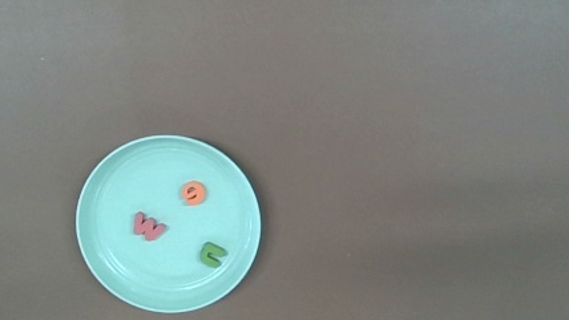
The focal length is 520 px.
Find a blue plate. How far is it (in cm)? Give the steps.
Pixel: (177, 267)
Edge pixels: (76, 224), (259, 224)
Apparent span = 259 − 76 = 183 px
Physical span ≈ 19.8 cm
Depth = focal length × physical span ÷ apparent span = 520 × 19.8 ÷ 183 = 56.3 cm
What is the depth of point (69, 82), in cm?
55.4
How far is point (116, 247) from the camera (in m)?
0.579
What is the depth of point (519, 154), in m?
0.562
